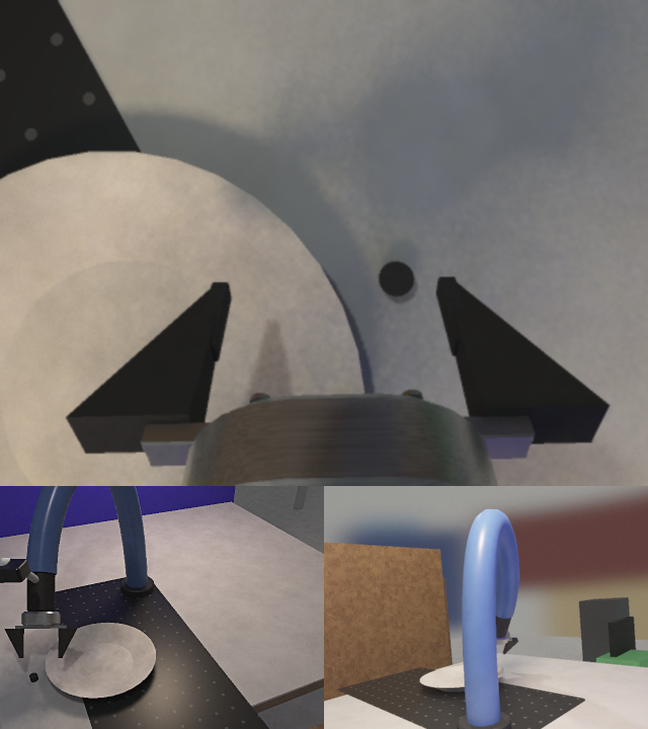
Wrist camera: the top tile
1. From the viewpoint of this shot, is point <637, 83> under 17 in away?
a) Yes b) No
a
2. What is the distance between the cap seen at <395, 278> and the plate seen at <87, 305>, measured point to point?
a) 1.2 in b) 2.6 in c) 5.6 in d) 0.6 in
c
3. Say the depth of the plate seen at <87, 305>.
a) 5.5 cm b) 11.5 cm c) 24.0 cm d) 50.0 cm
c
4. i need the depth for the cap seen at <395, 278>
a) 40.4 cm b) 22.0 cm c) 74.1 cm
b
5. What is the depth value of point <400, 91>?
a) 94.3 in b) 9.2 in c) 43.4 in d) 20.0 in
b
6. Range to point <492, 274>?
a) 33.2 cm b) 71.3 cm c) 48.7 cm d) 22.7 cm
d
